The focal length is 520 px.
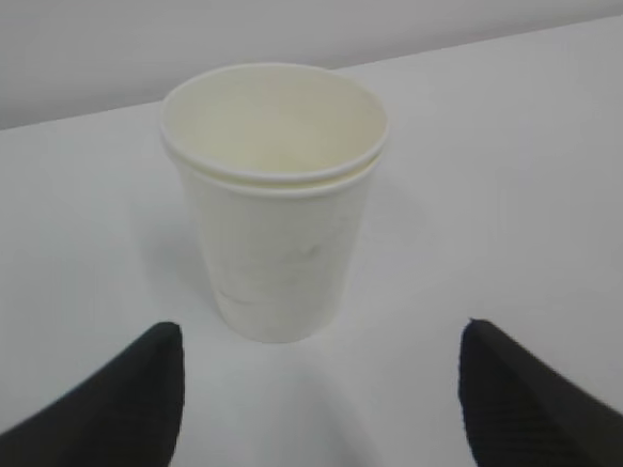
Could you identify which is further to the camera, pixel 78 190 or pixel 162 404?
pixel 78 190

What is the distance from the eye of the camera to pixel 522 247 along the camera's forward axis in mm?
256

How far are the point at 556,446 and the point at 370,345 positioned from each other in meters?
0.134

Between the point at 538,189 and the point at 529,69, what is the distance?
0.538 ft

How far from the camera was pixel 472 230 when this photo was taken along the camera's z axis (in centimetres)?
26.5

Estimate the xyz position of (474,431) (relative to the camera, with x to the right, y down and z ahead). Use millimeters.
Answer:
(34, 41, 111)

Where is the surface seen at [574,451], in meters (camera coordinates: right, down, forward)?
(0.036, 0.029, 0.072)

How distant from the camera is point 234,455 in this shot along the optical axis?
17.6 centimetres

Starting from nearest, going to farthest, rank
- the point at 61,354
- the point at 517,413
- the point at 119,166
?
the point at 517,413
the point at 61,354
the point at 119,166

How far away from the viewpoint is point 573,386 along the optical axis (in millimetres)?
89

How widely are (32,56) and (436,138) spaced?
25.3 cm

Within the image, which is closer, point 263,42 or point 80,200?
point 80,200

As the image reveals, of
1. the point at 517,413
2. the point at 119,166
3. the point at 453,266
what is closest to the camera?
the point at 517,413

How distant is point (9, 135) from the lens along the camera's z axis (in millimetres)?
317

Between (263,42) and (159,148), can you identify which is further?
(263,42)

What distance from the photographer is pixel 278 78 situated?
0.196 meters

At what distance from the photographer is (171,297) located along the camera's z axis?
8.91 inches

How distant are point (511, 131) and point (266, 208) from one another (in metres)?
0.240

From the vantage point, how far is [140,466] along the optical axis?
0.315 ft

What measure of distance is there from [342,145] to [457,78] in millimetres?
249

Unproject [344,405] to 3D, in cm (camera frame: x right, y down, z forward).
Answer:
(1.2, 6.2, 19.1)

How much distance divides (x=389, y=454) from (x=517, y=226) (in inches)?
5.63

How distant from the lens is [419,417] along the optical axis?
0.188 meters
